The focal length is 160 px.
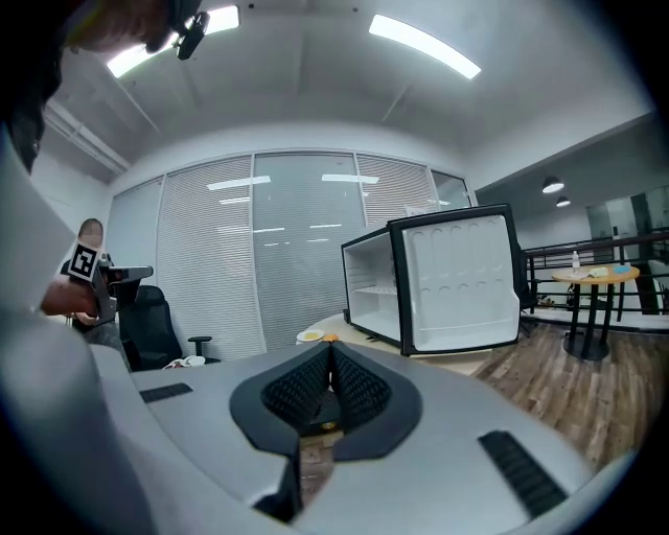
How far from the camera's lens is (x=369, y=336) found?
2.333 feet

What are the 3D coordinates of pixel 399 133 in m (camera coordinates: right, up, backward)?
(0.941, 1.939, -1.788)

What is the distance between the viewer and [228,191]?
129.8 cm

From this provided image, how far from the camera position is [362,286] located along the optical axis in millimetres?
898

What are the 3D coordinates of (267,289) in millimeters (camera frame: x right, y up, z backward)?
(-605, -208, -1335)

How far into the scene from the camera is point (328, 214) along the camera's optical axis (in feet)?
4.934

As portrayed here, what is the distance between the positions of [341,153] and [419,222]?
5.315ft

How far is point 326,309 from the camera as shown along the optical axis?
4.723 ft

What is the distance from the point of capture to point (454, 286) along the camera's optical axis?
0.415 m

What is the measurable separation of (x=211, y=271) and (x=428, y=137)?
3466 mm

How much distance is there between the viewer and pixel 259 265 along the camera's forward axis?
133.5 centimetres

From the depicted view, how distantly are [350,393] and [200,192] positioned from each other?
198.0 cm

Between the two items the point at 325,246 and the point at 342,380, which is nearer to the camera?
the point at 342,380

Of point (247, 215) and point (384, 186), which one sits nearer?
point (247, 215)

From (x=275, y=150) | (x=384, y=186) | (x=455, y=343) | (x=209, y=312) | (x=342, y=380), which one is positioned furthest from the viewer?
(x=384, y=186)

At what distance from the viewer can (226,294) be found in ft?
4.077

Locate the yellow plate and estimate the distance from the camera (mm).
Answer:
(309, 336), 767 mm

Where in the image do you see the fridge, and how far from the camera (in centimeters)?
[439,276], 43.6 centimeters

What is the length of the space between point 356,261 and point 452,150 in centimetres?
299.9
